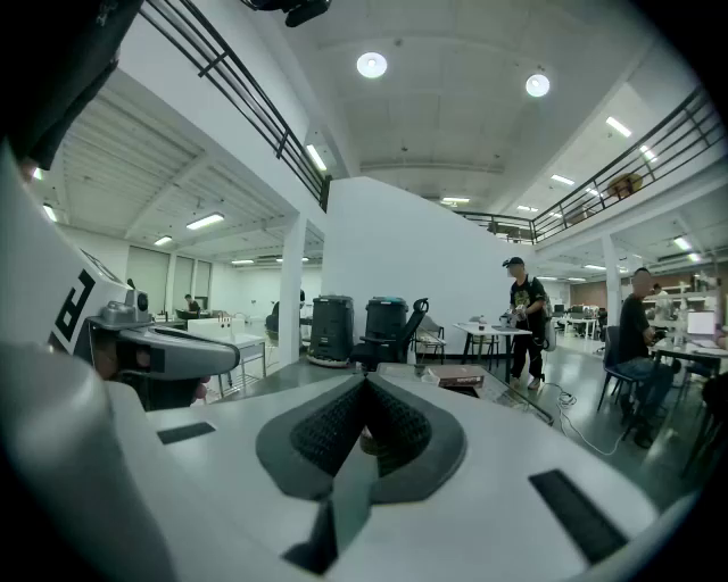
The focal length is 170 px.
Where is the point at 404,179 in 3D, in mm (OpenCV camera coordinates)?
(1586, -4503, 6179)

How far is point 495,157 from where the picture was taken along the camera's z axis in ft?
13.769

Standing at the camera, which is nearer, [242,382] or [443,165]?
[242,382]

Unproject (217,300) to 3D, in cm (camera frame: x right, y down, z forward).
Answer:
(-593.2, 42.9, 568.9)

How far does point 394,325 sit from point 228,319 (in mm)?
4340

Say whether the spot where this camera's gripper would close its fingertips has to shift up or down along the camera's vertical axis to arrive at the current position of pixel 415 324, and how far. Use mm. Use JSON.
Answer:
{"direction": "down", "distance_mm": 275}

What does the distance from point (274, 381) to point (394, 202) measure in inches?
137.89

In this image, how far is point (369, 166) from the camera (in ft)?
18.435

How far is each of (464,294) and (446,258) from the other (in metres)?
0.724

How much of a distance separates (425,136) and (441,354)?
6031 millimetres

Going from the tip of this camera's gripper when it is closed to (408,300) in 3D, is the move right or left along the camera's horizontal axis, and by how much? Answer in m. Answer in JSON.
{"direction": "right", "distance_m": 0.765}

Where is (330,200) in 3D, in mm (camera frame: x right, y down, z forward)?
(-725, -1871, 3324)

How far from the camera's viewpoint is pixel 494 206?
5981 mm

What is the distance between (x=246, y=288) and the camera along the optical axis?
5859mm

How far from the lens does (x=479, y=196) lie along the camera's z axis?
6431 mm

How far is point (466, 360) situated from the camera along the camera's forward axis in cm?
264.1

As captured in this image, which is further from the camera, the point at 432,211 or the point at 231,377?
the point at 432,211

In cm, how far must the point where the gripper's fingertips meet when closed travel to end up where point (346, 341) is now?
245.3

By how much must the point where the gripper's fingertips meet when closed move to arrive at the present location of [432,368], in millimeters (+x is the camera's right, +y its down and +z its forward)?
(351, 349, 692)

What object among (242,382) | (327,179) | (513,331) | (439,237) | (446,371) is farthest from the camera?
(327,179)

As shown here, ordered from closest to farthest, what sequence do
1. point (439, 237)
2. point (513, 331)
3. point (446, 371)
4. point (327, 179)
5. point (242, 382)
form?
point (446, 371)
point (513, 331)
point (242, 382)
point (439, 237)
point (327, 179)

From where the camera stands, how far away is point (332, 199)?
3317 mm

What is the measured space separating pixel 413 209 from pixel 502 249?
189.3cm

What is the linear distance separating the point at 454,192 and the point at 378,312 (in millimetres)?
7407

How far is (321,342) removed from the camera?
2382mm

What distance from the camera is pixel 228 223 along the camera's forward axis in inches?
122.63

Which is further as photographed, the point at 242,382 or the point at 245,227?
the point at 245,227
